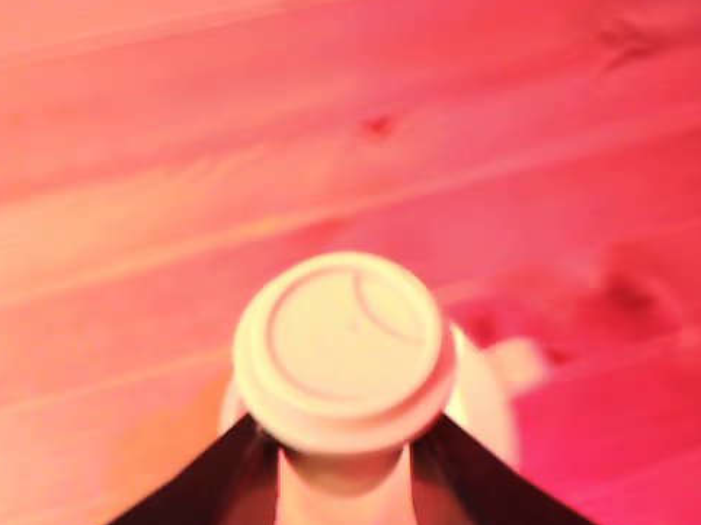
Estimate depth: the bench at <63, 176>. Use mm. 304
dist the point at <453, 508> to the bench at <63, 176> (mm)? 271
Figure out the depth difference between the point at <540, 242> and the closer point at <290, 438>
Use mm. 212
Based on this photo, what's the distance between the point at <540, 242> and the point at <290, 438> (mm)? 235
